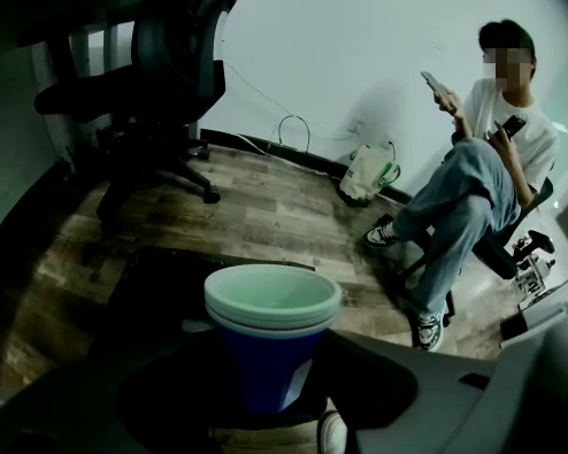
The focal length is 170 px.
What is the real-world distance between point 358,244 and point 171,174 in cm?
94.9

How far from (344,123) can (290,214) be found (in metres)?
0.674

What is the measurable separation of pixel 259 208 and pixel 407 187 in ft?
4.137

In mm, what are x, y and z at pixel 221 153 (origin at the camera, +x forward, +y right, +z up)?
(960, -360, 438)

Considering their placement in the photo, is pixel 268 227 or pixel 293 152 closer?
pixel 268 227

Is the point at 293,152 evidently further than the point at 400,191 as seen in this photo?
No

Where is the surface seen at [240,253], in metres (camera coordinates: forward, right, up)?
(0.571, -0.146, -0.088)

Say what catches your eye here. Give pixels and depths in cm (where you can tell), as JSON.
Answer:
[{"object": "office chair", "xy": [163, 79]}, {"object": "wooden floor", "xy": [274, 213], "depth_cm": 75.5}, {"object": "seated person", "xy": [467, 183]}]

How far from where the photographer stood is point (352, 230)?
0.863 metres

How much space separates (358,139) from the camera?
3.360 feet

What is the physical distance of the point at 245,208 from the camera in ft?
2.355

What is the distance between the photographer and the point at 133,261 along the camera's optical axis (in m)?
0.172

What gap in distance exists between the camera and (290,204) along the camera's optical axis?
834 mm

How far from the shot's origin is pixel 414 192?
1306 mm

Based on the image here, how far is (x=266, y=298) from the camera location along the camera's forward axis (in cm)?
9.6

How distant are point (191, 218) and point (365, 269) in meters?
0.740

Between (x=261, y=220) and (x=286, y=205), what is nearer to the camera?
(x=261, y=220)

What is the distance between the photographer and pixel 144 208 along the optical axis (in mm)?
555
